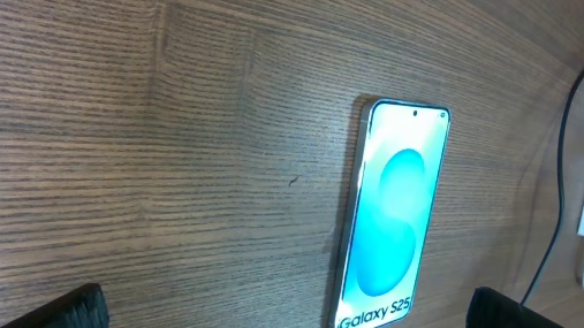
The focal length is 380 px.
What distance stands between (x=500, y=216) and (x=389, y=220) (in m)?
0.165

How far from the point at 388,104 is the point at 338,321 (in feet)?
0.420

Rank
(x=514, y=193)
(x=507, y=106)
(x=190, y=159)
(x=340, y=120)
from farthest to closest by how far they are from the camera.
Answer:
(x=514, y=193) > (x=507, y=106) > (x=340, y=120) > (x=190, y=159)

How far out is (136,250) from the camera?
5.72 inches

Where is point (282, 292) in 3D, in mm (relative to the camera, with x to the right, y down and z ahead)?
(-5, 68, 196)

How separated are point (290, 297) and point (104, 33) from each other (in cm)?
15.1

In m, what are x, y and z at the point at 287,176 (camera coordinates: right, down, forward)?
(-0.002, 0.006, 0.180)

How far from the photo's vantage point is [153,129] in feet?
0.455

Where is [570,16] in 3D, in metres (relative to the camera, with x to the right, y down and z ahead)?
(0.235, -0.124, 0.313)

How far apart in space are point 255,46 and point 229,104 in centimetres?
2.6

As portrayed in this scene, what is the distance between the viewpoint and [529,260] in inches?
15.43

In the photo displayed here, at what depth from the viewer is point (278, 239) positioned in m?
0.185

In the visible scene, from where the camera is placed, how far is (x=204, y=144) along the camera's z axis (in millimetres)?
151

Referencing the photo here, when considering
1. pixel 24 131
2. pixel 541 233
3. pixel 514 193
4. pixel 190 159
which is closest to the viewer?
pixel 24 131

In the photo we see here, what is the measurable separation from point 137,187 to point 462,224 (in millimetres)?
246

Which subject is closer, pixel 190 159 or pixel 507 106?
pixel 190 159

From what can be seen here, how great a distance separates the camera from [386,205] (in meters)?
0.215

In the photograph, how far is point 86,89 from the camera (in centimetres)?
12.3

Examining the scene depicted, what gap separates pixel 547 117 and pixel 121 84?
1.162 ft

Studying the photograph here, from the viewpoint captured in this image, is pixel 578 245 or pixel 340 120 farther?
pixel 578 245

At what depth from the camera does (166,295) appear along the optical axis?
0.515ft

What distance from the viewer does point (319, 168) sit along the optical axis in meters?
0.190
